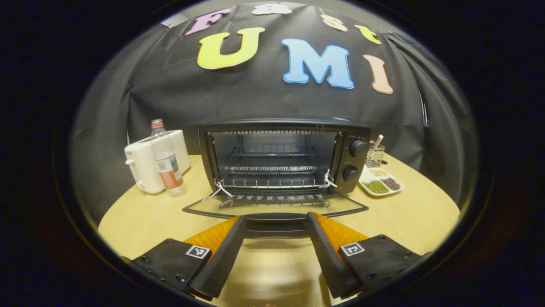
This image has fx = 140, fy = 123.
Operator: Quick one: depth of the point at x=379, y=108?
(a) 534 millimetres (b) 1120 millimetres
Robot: a
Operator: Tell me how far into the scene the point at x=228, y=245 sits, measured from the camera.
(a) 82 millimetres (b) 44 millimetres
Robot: a
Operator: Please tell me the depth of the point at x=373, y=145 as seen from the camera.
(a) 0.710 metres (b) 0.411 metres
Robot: b
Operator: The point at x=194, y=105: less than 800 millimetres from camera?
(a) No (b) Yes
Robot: b
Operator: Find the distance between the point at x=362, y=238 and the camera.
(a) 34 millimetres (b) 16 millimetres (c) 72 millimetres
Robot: c
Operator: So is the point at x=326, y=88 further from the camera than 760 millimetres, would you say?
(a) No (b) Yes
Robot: a
